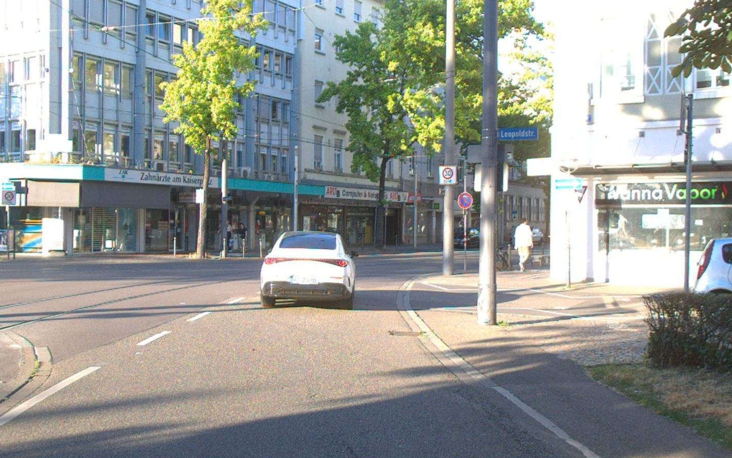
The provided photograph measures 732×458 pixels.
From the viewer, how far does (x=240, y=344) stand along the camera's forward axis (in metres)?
11.2

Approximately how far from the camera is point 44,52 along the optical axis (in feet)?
128

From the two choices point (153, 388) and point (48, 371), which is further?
point (48, 371)

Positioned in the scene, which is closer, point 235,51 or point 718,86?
point 718,86

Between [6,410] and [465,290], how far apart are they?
17061 mm

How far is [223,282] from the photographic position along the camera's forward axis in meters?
23.2

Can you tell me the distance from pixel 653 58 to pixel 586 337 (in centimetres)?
1448

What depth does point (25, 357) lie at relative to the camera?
30.9 ft

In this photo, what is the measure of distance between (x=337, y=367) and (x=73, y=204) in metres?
30.0

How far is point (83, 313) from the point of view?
1440 centimetres

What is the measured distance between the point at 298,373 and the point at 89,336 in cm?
398

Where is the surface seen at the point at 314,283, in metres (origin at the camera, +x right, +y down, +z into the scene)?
(-0.95, 0.95, 15.35)

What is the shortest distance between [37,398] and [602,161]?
21.3m

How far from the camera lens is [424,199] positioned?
73.1m

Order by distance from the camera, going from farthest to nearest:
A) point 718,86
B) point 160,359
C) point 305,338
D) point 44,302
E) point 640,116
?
point 718,86
point 640,116
point 44,302
point 305,338
point 160,359

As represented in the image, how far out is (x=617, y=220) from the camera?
3015cm

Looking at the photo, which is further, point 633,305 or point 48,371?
point 633,305

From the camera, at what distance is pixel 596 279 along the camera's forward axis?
84.6 ft

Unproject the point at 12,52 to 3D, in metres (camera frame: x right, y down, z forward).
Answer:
(-17.25, -8.18, 39.97)

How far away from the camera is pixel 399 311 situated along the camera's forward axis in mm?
16550

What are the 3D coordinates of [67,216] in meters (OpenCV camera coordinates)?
(-13.91, -0.57, 38.38)

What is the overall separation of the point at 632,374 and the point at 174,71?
39.9 metres

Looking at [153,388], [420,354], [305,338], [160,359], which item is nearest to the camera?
[153,388]
